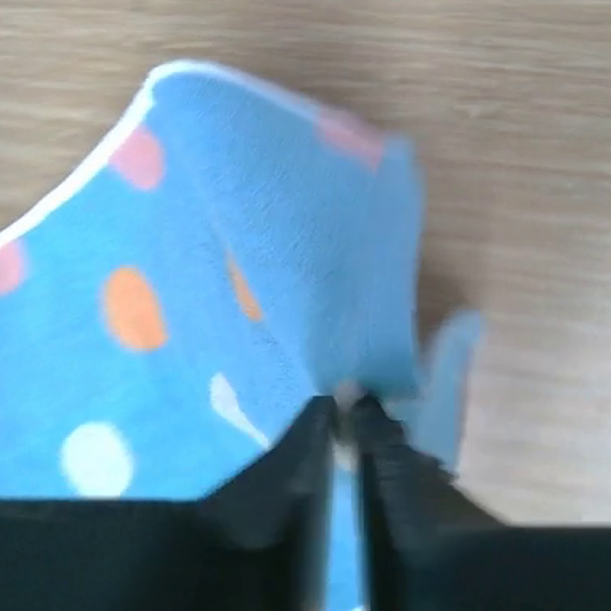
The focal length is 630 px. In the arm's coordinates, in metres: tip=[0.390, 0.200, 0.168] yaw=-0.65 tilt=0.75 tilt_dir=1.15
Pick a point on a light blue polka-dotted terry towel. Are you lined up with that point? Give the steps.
Light blue polka-dotted terry towel: at (214, 278)
Going straight down, the gripper lands at: (413, 329)
Offset right in the picture ~ -0.095 m
Offset up in the picture ~ 0.022 m
Picture right, in the arm's axes = (cos(yaw), sin(yaw)) = (cos(-0.65), sin(-0.65)) = (0.796, -0.605)
Picture up, in the arm's axes = (-sin(yaw), cos(yaw)) = (0.605, 0.796)
Move = offset right * picture right + offset up * picture up = -0.095 * (0.796, -0.605) + 0.022 * (0.605, 0.796) = (-0.062, 0.075) m
Target = tip + move = (0.390, 0.200) + (-0.062, 0.075) = (0.328, 0.275) m
Distance to move = sqrt((-0.062)**2 + 0.075**2) = 0.097 m
Lined up (within 0.02 m)? 0.097 >= 0.02, so no
